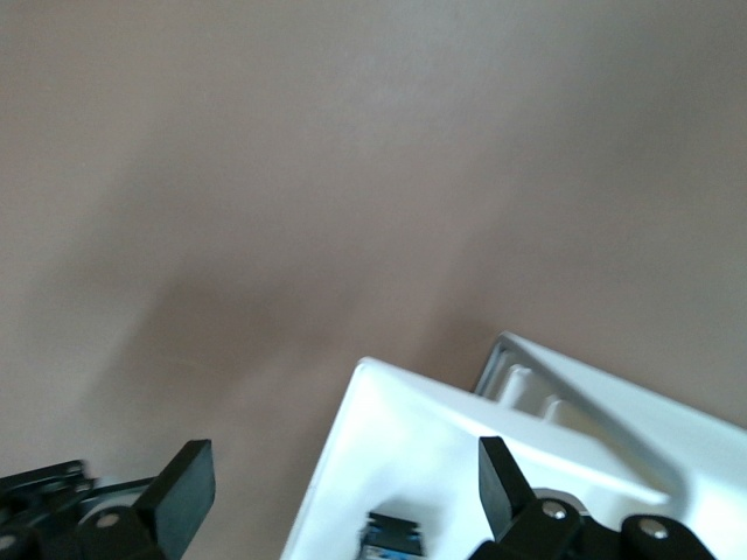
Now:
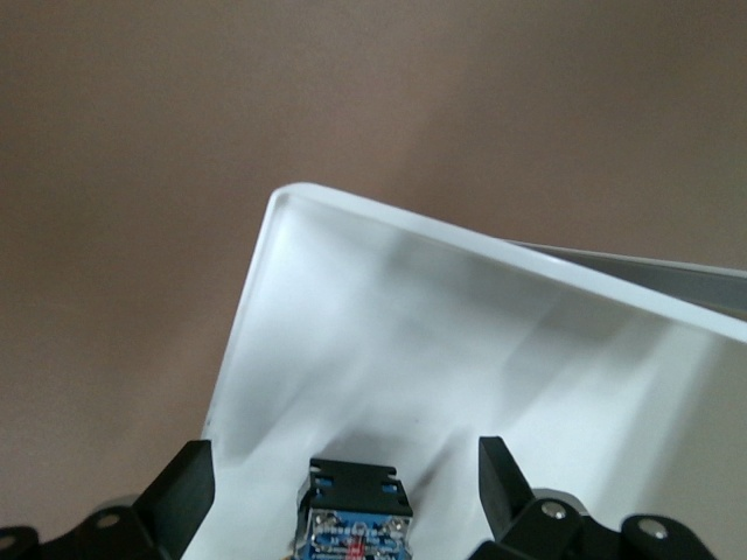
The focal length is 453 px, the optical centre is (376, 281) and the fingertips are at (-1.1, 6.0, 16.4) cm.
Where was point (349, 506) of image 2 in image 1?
[389, 546]
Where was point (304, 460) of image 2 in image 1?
[363, 514]
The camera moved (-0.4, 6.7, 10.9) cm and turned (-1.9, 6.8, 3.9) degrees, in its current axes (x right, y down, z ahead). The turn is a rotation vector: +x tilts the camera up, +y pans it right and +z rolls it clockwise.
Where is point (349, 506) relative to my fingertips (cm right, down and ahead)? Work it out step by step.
Same point in image 1: (389, 546)
Lens distortion: small, but the parallax is too slight for a reliable depth
Estimated depth ≈ 14.1 cm
Right of the camera = (x - centre x) · depth / focal length = (349 - 376) · 14.1 / 453 = -0.8 cm
Down from the camera = (y - centre y) · depth / focal length = (506 - 281) · 14.1 / 453 = 7.0 cm
From the fingertips = (right, down, depth) - fingertips = (-0.8, 7.0, 14.1) - (-1.1, 6.0, 16.4) = (0.3, 1.0, -2.3) cm
Would closing now pinch that exact spot? yes
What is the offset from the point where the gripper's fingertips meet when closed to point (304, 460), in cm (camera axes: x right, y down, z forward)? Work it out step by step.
Same point in image 1: (363, 514)
Lens distortion: small
With the camera's turn undone = (363, 514) rotated by (1.9, -6.8, -3.9) degrees = (325, 499)
Parallax in y = 499 - 460 = 39 px
Pixels from centre = 499 - 281 = 218 px
Depth = (focal length · move down - pixels from centre · move ahead) / parallax = (453 · 6.7 - 218 · 10.9) / 39 = (3035.1 - 2376.2) / 39 = 658.9 / 39 = 16.9 cm
Right of the camera = (x - centre x) · depth / focal length = (304 - 376) · 16.9 / 453 = -2.7 cm
Down from the camera = (y - centre y) · depth / focal length = (460 - 281) · 16.9 / 453 = 6.7 cm
From the fingertips = (right, down, depth) - fingertips = (-2.7, 6.7, 16.9) - (-1.1, 6.0, 16.4) = (-1.6, 0.7, 0.5) cm
Would closing now pinch that exact spot? yes
